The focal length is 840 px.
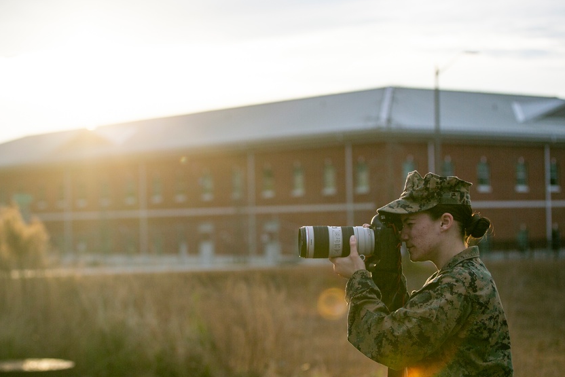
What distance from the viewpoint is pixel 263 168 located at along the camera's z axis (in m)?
45.9

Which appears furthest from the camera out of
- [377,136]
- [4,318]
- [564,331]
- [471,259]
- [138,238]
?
[138,238]

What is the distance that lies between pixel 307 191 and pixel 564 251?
16.4 metres

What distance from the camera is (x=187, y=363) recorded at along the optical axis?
12.1m

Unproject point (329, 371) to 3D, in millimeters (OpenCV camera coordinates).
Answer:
(678, 2665, 12197)

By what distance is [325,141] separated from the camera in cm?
4285

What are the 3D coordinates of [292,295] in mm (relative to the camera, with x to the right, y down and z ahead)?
(244, 2661, 20746)

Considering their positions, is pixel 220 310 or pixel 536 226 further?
pixel 536 226

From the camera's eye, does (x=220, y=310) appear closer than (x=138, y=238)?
Yes

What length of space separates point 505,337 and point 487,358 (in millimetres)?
126

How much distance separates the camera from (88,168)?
55.3m

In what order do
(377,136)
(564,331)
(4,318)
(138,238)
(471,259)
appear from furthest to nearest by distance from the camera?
1. (138,238)
2. (377,136)
3. (4,318)
4. (564,331)
5. (471,259)

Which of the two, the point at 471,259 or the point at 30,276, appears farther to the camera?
the point at 30,276

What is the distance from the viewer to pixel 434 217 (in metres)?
3.58

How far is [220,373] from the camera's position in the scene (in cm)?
1204

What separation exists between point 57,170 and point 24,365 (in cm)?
4671

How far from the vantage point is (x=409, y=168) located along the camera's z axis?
3978 centimetres

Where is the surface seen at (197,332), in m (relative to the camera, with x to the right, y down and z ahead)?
(-1.26, 2.15, 12.43)

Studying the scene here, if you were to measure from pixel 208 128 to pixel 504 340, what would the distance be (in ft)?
156

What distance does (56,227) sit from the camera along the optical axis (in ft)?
188

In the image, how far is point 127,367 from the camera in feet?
42.4

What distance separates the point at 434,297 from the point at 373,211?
37.0 meters

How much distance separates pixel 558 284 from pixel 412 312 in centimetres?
1284
